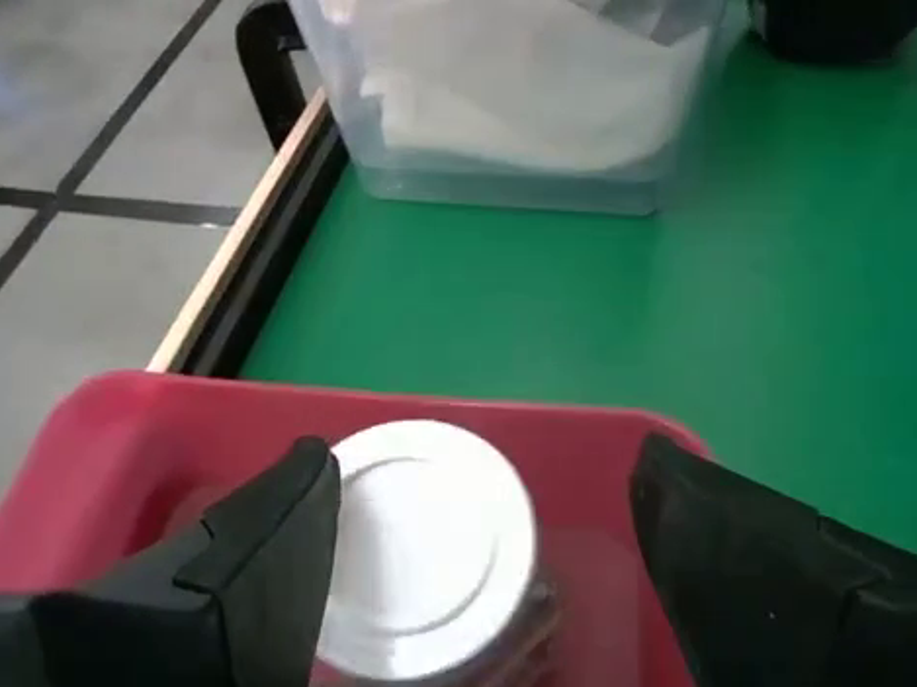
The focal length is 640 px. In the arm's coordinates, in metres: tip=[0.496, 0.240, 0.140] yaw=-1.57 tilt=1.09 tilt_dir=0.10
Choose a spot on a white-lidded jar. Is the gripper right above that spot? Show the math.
White-lidded jar: at (429, 527)
Where the gripper would land: (483, 468)
Gap right in the picture ≈ -0.009 m
Gap up in the picture ≈ -0.011 m
Picture right, in the arm's axes = (cos(yaw), sin(yaw)) = (cos(-1.57), sin(-1.57)) = (0.001, -1.000)
Picture up, in the arm's axes = (-sin(yaw), cos(yaw)) = (1.000, 0.001)
Move = gap right · picture right + gap up · picture up = -0.009 · (0.001, -1.000) + (-0.011) · (1.000, 0.001) = (-0.011, 0.009) m
Target = tip + move = (0.496, 0.240) + (-0.011, 0.009) = (0.485, 0.249) m
Length of the move = √((-0.011)² + 0.009²) = 0.014 m
Lined up (within 0.02 m)? 0.014 < 0.02, so yes
